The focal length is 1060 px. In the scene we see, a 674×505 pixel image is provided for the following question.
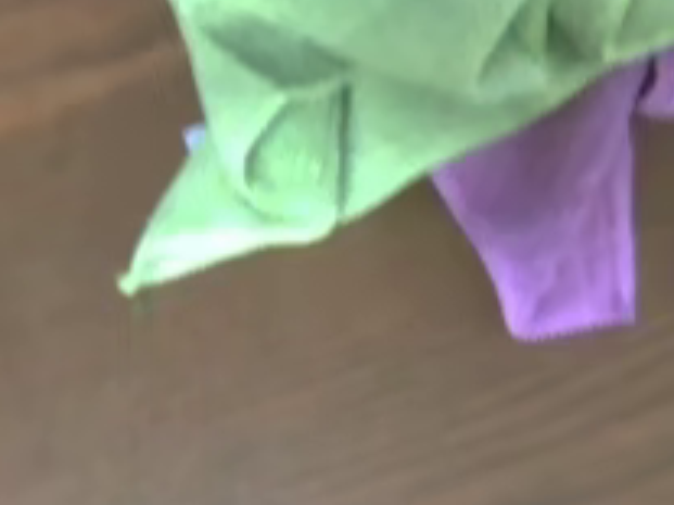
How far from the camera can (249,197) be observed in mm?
309

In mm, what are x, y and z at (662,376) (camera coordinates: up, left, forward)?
(-37, -96, 314)

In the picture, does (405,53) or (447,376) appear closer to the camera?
(405,53)

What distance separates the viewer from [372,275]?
326 millimetres

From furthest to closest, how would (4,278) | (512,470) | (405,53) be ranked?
(4,278), (512,470), (405,53)

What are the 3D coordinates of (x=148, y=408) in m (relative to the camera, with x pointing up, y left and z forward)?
(-0.048, 0.058, 0.321)

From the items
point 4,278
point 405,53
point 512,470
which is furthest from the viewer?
point 4,278

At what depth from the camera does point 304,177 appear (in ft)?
1.029

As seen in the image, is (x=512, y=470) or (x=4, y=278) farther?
(x=4, y=278)

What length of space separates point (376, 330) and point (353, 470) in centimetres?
4.2

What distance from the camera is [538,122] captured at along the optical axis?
0.311m

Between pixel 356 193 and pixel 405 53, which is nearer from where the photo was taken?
pixel 405 53

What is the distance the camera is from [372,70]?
0.301m

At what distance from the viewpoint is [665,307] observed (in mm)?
318

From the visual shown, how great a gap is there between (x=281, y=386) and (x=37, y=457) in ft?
0.256

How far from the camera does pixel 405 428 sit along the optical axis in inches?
12.39

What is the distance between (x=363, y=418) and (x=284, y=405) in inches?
0.94

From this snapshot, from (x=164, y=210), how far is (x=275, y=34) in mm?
62

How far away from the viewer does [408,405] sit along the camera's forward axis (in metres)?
0.316

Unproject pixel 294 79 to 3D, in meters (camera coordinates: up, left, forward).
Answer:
(0.049, 0.012, 0.303)

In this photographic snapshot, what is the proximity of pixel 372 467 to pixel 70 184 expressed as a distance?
132 mm

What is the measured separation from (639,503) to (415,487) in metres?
0.064

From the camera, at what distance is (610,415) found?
1.024 ft
